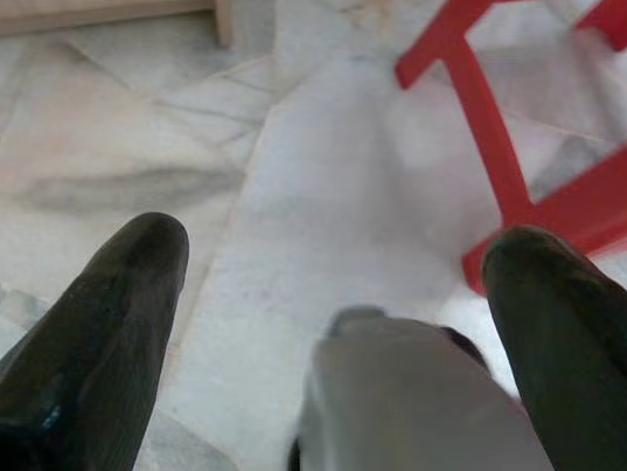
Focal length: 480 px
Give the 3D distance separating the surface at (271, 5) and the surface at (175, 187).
0.288 metres
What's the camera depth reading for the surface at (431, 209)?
0.601 metres
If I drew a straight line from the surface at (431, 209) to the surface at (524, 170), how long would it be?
0.150 metres
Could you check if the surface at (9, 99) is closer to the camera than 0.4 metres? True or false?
false
